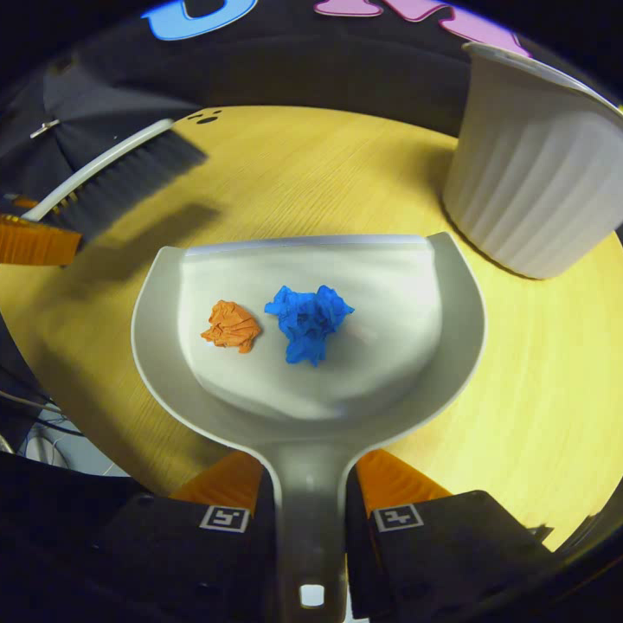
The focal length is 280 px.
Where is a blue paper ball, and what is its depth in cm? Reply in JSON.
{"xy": [306, 321], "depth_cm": 16.8}
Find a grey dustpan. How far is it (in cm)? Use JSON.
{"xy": [306, 389], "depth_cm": 16.0}
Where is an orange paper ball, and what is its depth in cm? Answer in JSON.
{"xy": [231, 325], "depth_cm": 17.3}
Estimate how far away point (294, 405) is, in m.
0.15
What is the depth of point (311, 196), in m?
0.25
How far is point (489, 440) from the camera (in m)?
0.14
